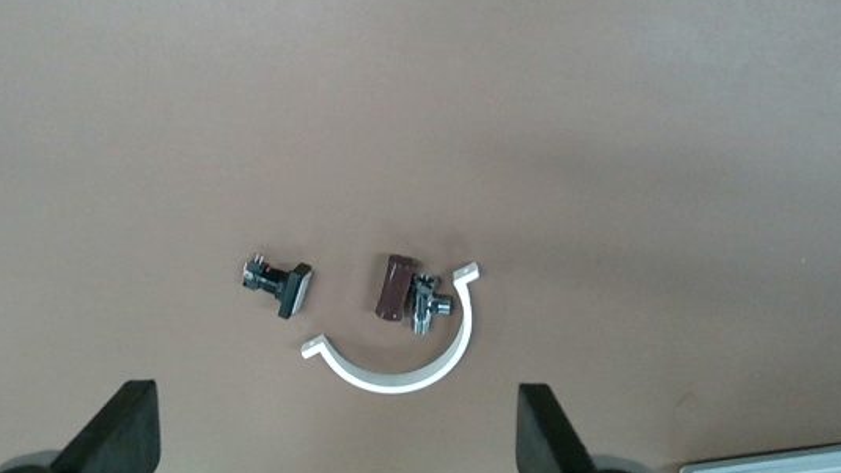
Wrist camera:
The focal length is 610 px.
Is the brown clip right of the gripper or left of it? right
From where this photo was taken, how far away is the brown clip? around 60 centimetres
